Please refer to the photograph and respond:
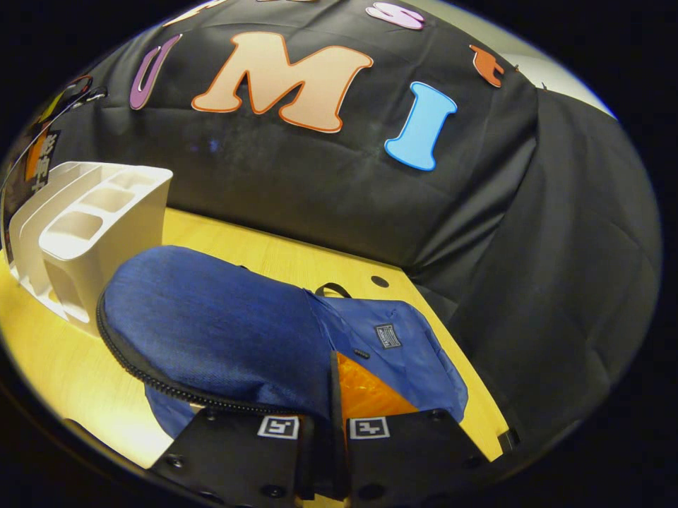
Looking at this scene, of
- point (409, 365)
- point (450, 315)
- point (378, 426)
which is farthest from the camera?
point (450, 315)

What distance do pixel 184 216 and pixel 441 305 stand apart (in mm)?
943

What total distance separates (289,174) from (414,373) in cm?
52.3

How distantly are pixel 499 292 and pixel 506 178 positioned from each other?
47.1 centimetres

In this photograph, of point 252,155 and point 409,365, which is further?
point 252,155

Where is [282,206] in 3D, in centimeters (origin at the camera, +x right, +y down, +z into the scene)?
(-14.4, -14.0, 55.7)

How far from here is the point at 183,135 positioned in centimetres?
39.1

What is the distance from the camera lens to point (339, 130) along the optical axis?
0.457m

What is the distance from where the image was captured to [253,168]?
1.591 feet

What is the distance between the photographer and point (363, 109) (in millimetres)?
431

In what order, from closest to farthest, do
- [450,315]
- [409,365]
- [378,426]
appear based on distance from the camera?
[378,426] < [409,365] < [450,315]

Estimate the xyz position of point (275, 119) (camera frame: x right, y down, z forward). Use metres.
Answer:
(-0.138, -0.349, 0.417)

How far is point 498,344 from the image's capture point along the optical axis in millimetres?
641

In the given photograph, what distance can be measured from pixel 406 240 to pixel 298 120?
482 mm

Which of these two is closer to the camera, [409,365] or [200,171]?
[409,365]

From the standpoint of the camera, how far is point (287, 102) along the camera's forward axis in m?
0.393

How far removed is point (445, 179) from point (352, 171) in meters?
0.274

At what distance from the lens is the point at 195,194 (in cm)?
49.8

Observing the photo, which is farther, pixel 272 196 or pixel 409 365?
pixel 272 196

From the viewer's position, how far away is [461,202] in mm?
621

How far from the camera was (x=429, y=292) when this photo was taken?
804 mm

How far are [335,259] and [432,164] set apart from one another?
40.2cm

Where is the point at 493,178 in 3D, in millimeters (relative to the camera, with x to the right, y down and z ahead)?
(519, -291, 592)
